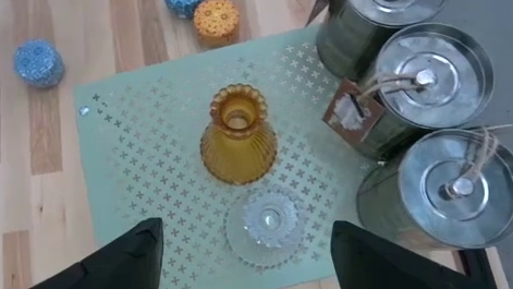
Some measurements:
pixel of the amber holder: <236, 140>
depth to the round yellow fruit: Round yellow fruit not visible
